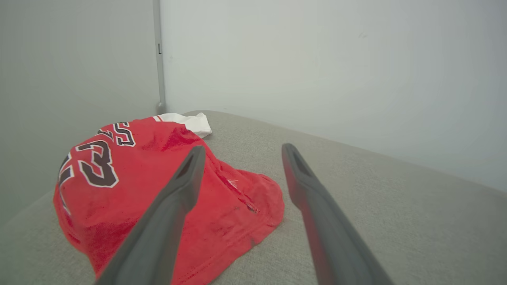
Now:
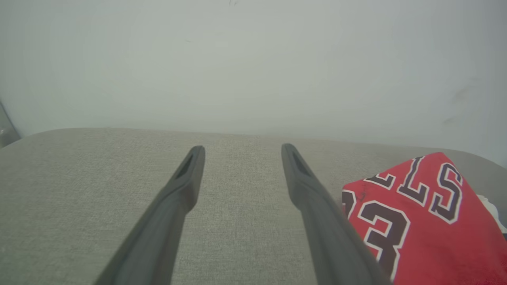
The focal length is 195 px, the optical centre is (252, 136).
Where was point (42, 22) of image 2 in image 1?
[213, 34]
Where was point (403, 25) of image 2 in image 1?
out of view
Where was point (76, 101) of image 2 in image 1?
[217, 93]
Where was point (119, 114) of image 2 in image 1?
[243, 109]
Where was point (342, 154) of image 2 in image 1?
[446, 181]
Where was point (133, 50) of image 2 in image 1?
[271, 63]
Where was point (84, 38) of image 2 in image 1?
[239, 49]
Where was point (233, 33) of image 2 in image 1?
[356, 59]
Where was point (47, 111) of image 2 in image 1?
[194, 96]
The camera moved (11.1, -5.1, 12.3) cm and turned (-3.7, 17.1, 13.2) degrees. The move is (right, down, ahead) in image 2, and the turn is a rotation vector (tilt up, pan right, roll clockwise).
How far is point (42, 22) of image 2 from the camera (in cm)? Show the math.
Match in image 1: (213, 34)
Lens distortion: too large to triangulate
Depth ≈ 42.1 cm
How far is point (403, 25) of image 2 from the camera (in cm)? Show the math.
Match in image 1: out of view, so can't triangulate
Depth ≈ 48.1 cm
